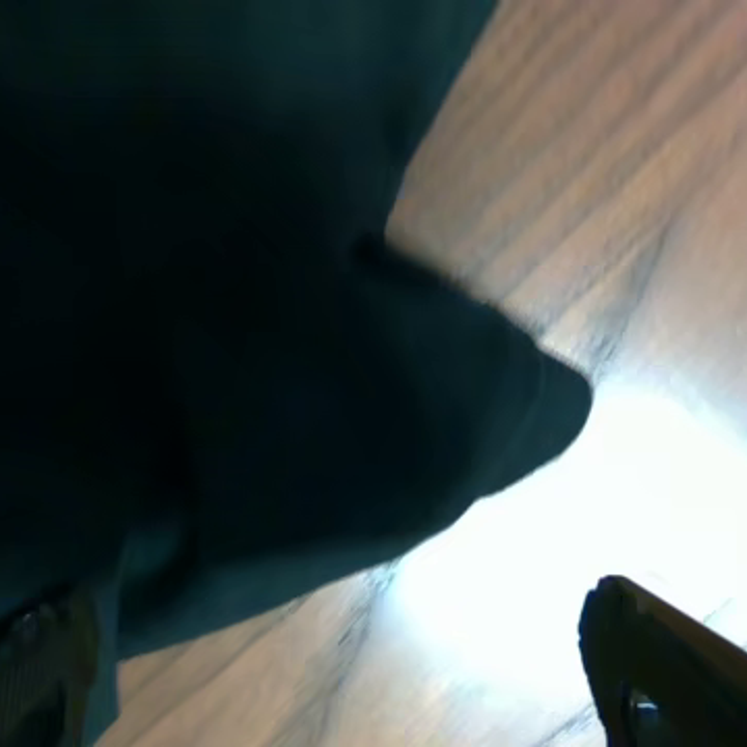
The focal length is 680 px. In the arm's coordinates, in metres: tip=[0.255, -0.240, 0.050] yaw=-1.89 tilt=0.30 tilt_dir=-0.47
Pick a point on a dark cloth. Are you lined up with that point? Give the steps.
Dark cloth: at (73, 360)
Where the gripper would land: (330, 524)
Offset right in the picture ≈ -0.051 m
Offset up in the picture ≈ 0.030 m
Picture right, in the arm's axes = (cos(yaw), sin(yaw)) = (cos(-1.89), sin(-1.89)) = (-0.314, -0.949)
Picture up, in the arm's axes = (-sin(yaw), cos(yaw)) = (0.949, -0.314)
Move = offset right · picture right + offset up · picture up = -0.051 · (-0.314, -0.949) + 0.030 · (0.949, -0.314) = (0.044, 0.039) m
Target = tip + move = (0.255, -0.240) + (0.044, 0.039) = (0.299, -0.201) m
Length of the move = √(0.044² + 0.039²) = 0.059 m
Lined up (within 0.02 m)? 0.059 ≥ 0.02, so no
